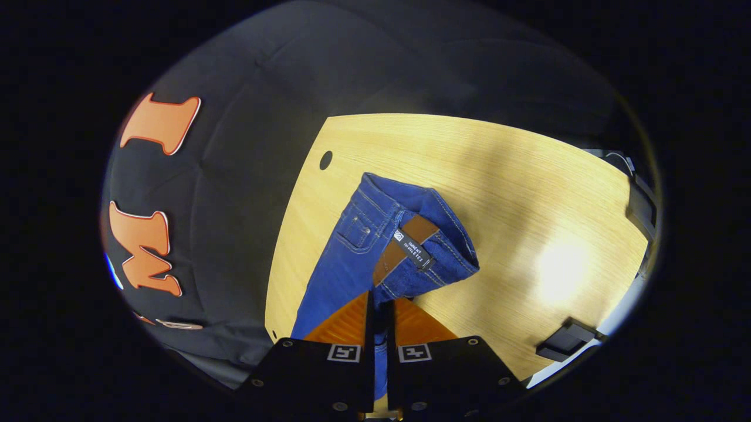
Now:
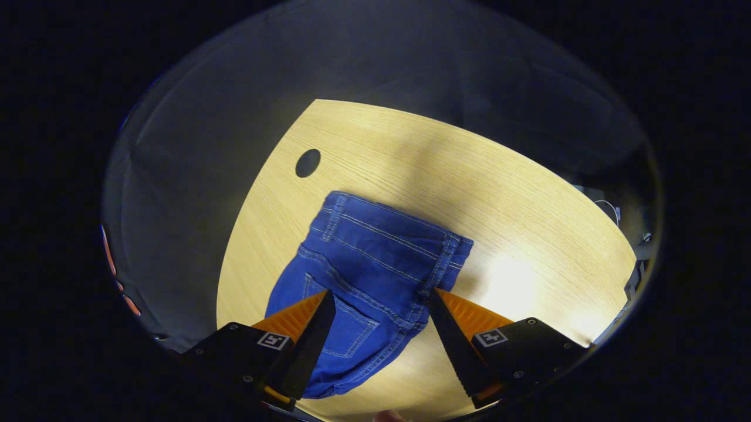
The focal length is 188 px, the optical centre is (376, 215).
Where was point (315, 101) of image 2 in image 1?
[328, 118]
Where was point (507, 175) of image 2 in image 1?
[431, 133]
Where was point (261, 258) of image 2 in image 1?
[302, 229]
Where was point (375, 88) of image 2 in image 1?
[371, 100]
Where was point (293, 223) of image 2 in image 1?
[321, 198]
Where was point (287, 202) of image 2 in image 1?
[318, 187]
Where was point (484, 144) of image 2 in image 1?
[418, 120]
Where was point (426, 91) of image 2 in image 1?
[412, 91]
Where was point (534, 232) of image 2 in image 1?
[452, 163]
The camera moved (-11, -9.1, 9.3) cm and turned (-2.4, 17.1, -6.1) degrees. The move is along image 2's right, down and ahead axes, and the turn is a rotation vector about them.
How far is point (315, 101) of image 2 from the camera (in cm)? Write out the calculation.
Match in image 1: (328, 118)
Lens distortion: too large to triangulate
Depth ≈ 33.4 cm
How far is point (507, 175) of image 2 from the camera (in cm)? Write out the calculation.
Match in image 1: (431, 133)
Lens distortion: too large to triangulate
Depth ≈ 14.9 cm
